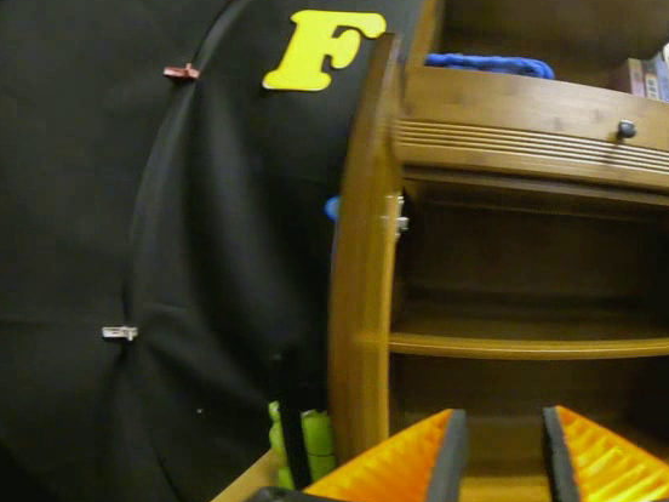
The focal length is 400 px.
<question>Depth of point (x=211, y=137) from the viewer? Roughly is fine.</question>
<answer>37 in</answer>
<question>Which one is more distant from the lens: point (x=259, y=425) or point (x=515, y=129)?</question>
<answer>Point (x=259, y=425)</answer>
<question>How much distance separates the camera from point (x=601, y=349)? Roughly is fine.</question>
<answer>14 in</answer>
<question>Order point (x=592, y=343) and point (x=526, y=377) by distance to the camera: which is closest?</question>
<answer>Point (x=592, y=343)</answer>
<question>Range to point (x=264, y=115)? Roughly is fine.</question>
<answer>37 in</answer>
